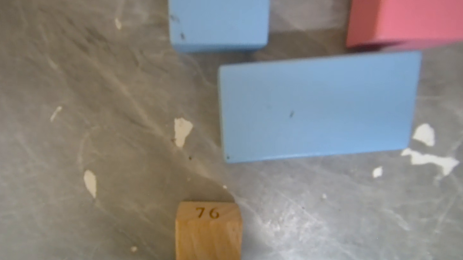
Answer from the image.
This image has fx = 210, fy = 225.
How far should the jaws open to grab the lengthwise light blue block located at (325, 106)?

1.1 inches.

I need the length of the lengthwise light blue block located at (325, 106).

2.4 inches.

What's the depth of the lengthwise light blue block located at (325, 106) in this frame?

2.7 inches.

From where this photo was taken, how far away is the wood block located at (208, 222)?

2.9 inches.

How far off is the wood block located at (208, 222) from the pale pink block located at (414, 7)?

3.4 inches.

